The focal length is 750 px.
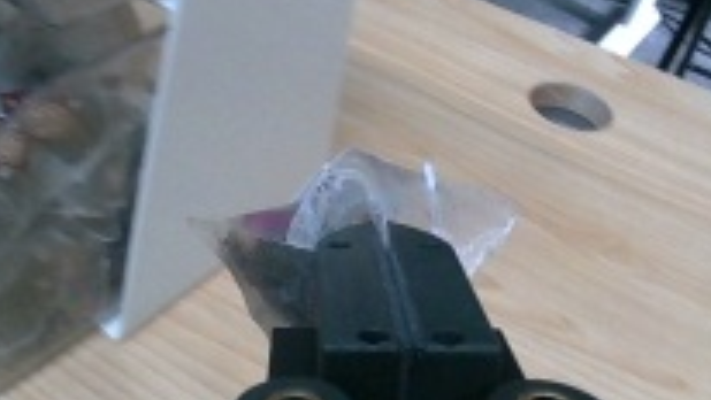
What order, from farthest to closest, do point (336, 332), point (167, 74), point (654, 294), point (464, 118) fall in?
1. point (464, 118)
2. point (654, 294)
3. point (167, 74)
4. point (336, 332)

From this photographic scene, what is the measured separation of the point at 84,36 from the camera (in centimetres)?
22.3

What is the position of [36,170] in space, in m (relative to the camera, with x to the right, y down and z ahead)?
(-0.097, -0.009, 0.223)

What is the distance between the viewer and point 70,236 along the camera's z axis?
9.55 inches

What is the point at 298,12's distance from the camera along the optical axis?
0.270 meters

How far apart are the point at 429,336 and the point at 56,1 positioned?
15.6 cm

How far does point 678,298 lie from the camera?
346mm

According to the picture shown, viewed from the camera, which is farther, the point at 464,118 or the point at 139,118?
the point at 464,118

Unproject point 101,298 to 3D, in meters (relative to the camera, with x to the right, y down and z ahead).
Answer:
(-0.094, 0.036, 0.270)

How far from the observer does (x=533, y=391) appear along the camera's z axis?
7.7 centimetres

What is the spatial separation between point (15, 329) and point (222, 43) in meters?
0.117

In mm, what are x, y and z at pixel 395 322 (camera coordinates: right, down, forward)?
(4, 14, 87)

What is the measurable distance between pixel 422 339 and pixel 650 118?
41.4 centimetres

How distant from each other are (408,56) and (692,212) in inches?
7.28

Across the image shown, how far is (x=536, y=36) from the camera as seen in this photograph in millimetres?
517

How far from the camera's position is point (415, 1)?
53.0cm

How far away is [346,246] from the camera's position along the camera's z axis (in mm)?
119

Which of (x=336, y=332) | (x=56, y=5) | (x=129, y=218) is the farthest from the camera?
(x=129, y=218)

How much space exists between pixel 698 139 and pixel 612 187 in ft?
0.275

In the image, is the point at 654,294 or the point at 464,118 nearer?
the point at 654,294

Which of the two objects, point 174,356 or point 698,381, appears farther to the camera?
point 698,381

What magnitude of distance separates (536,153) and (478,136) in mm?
32

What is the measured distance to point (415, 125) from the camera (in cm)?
41.7
